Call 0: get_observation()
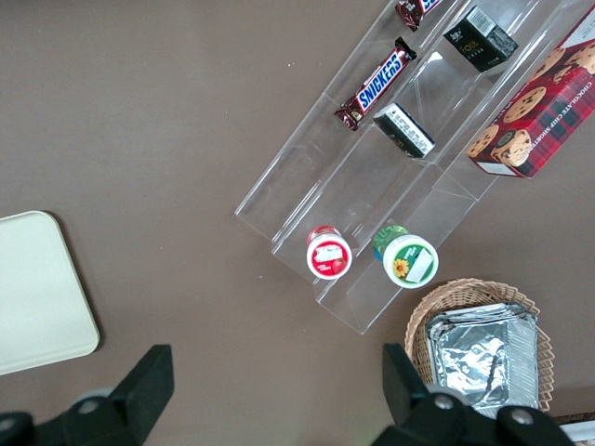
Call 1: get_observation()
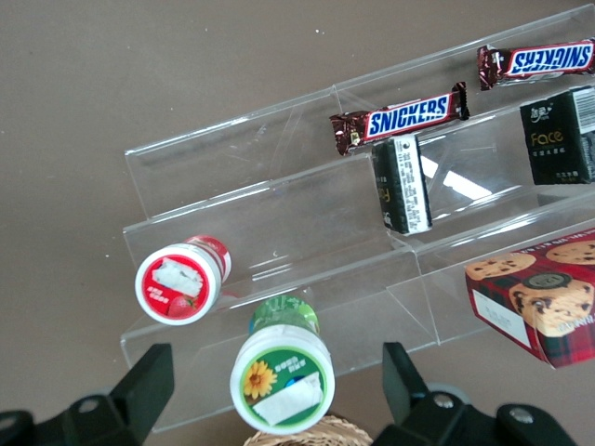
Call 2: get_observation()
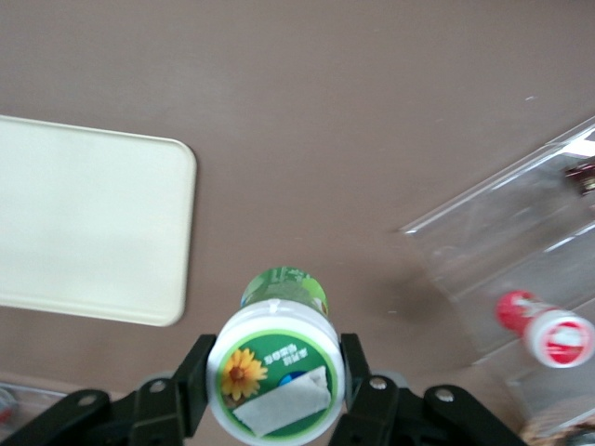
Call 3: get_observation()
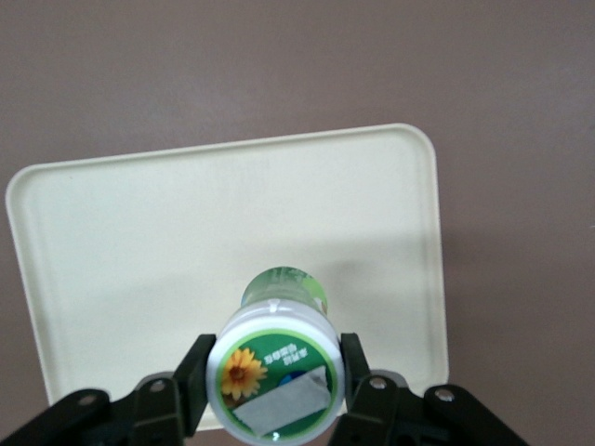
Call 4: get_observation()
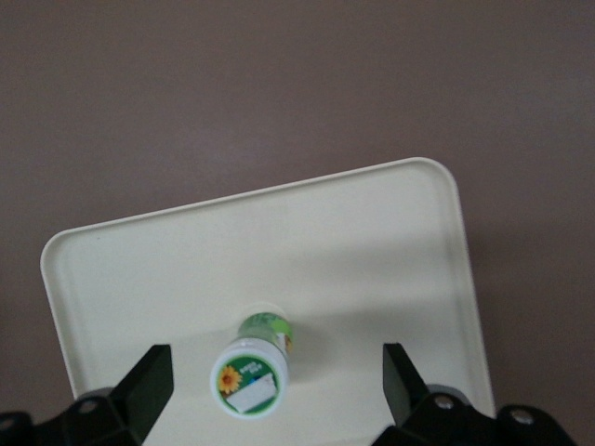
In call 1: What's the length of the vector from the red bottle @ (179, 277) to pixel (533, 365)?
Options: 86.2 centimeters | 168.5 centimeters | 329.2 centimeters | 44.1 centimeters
44.1 centimeters
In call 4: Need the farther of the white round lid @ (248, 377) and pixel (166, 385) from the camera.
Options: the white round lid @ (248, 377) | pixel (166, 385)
the white round lid @ (248, 377)
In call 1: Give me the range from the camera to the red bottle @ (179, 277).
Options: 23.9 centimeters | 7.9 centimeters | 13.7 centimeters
23.9 centimeters
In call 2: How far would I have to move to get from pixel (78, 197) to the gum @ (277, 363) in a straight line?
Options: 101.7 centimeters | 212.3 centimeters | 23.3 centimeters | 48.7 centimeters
48.7 centimeters
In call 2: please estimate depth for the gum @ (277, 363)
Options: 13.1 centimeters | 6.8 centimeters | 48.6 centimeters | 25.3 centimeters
13.1 centimeters
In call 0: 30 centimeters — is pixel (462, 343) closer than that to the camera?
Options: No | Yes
No
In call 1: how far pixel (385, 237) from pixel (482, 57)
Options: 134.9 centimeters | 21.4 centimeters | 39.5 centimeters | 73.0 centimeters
21.4 centimeters
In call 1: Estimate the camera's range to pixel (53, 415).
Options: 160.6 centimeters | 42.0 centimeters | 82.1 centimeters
42.0 centimeters
